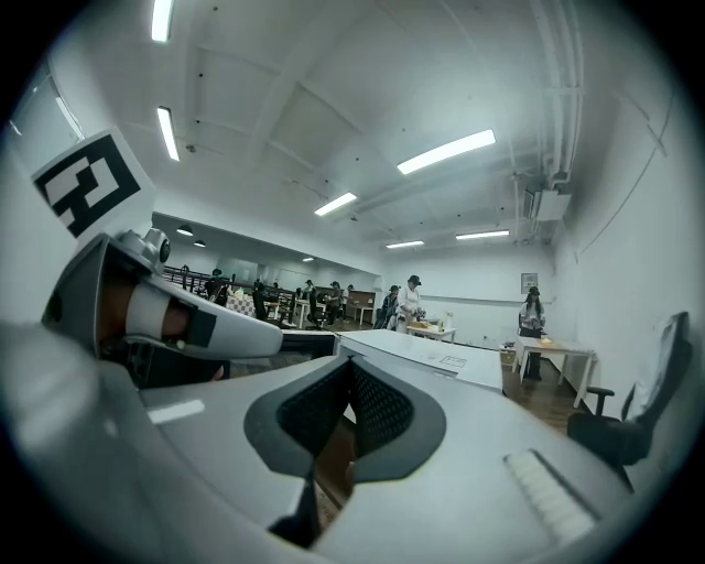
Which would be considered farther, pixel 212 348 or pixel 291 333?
pixel 291 333

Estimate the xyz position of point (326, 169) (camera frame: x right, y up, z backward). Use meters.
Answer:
(-0.614, 2.362, -3.239)

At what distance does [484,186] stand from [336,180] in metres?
3.136

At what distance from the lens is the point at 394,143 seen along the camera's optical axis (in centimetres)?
236.1

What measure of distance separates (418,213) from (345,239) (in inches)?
95.68

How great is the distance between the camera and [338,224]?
5.207 metres

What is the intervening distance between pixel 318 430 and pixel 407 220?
497.2 cm

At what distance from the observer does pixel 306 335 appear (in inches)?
16.87

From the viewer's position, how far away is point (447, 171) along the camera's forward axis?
8.172 feet

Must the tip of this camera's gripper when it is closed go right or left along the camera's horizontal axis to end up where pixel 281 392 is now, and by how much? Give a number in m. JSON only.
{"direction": "left", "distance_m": 0.025}

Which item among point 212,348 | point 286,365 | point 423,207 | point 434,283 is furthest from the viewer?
point 434,283

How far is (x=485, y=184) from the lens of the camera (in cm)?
242.5

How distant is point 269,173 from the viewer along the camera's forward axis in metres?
3.424

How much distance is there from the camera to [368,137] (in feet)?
7.673

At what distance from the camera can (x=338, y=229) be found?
521.9 cm

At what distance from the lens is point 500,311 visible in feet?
11.877

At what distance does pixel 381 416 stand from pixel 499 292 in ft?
17.574

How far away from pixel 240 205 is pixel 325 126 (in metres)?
2.695

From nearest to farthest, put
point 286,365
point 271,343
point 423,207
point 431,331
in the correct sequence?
point 271,343 → point 286,365 → point 431,331 → point 423,207

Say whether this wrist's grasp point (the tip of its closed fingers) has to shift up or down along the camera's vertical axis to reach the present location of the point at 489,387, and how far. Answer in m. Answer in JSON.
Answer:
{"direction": "down", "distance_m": 0.122}

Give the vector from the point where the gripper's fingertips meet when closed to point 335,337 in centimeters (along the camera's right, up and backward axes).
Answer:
(-5.1, -12.6, -37.1)

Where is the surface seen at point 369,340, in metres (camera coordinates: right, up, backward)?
(0.042, -0.180, -0.454)

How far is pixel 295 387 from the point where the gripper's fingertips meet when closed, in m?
0.044

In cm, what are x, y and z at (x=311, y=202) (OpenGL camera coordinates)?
(-126.2, 218.1, -450.9)

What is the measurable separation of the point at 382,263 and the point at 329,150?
14.464ft

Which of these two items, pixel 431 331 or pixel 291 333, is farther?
pixel 431 331

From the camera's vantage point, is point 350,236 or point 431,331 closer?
point 431,331
